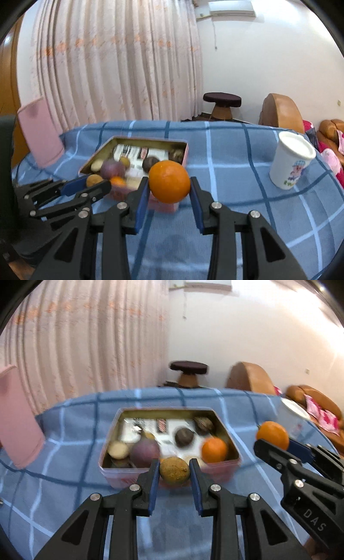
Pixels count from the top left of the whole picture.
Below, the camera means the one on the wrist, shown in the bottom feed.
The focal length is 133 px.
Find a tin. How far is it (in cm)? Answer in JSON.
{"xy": [112, 431], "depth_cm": 20.6}
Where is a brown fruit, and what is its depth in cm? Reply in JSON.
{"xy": [174, 471], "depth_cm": 10.6}
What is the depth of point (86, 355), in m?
0.80
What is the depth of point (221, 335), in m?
1.79
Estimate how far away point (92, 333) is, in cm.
76.7
